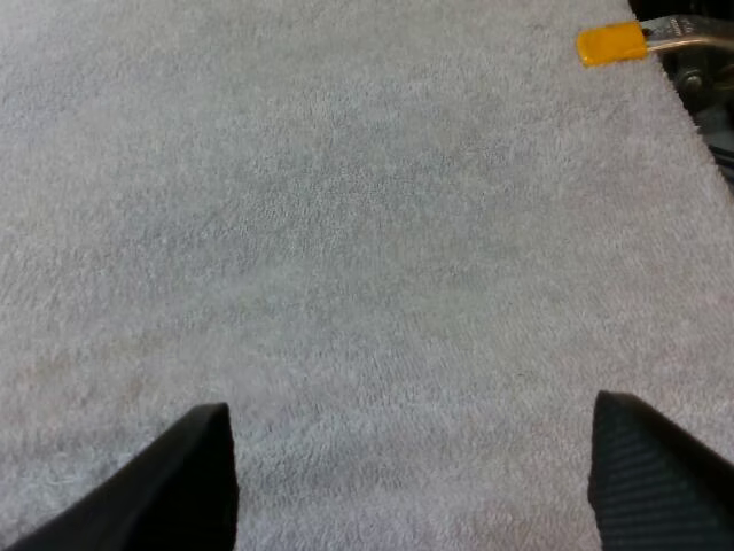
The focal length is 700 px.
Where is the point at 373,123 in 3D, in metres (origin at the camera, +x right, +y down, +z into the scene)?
(-0.001, -0.082, 0.353)

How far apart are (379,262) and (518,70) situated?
0.420 feet

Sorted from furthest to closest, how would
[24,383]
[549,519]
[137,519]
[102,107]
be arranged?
[102,107] > [24,383] > [549,519] > [137,519]

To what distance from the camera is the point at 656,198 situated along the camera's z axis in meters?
0.30

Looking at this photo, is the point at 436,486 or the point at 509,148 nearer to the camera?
the point at 436,486

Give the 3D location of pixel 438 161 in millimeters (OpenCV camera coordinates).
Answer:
(30, -59, 332)

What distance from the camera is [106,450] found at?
28.6 cm

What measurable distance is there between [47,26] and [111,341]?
25.9cm

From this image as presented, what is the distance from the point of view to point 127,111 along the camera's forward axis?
0.40m

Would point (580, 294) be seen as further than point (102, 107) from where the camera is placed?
No

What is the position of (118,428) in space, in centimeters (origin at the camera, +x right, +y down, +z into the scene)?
(-10.6, 5.9, 29.0)

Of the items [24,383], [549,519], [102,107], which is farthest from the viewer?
[102,107]

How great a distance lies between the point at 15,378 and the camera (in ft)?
1.03

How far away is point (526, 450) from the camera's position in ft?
0.83

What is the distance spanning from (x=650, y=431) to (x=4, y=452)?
27.8cm

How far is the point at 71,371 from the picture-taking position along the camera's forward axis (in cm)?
31.0

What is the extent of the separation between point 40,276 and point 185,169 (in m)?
0.09

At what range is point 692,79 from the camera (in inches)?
13.91

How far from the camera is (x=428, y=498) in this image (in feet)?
0.82

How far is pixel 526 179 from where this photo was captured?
0.32 metres

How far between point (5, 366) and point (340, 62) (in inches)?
8.89

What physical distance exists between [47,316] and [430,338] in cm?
18.1
